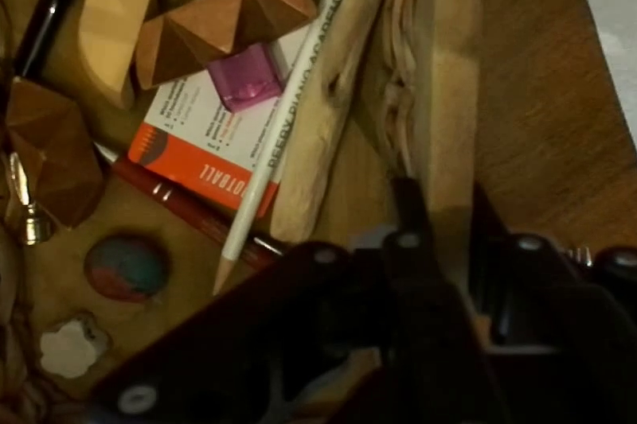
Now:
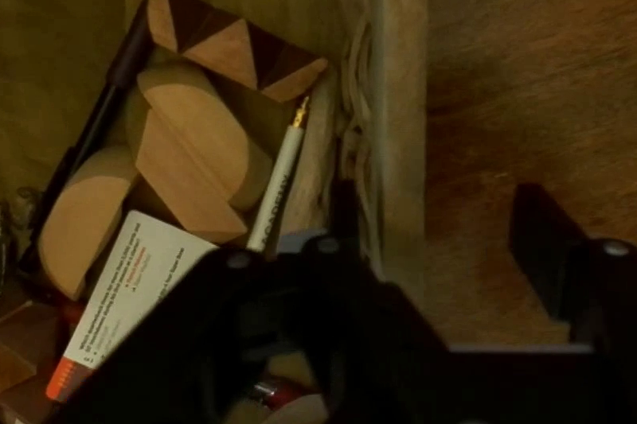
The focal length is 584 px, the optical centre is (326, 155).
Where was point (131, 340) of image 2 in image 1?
on the gripper
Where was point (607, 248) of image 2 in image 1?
on the gripper
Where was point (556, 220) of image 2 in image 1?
on the gripper
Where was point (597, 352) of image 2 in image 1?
on the gripper
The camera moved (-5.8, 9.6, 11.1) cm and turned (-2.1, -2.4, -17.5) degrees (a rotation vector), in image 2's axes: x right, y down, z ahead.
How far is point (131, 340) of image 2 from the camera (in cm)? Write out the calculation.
Same point in image 1: it moves with the camera, so can't triangulate
Depth ≈ 9.5 cm
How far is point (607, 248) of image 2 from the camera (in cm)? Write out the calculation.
Same point in image 1: it moves with the camera, so can't triangulate
Depth ≈ 12.5 cm
